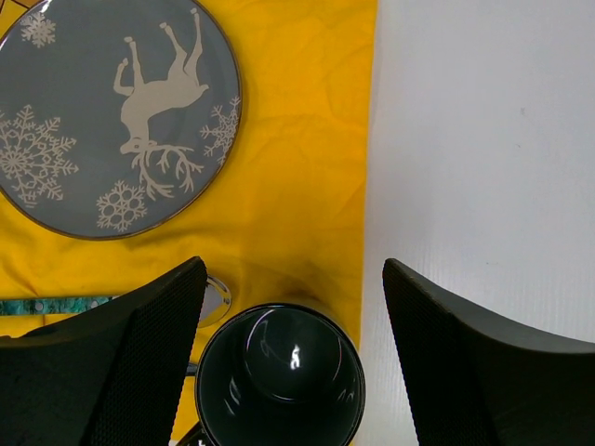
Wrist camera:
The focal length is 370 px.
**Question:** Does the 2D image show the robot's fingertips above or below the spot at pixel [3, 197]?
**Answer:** below

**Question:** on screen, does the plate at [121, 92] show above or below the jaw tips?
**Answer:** above

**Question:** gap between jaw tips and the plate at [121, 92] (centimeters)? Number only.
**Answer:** 23.9

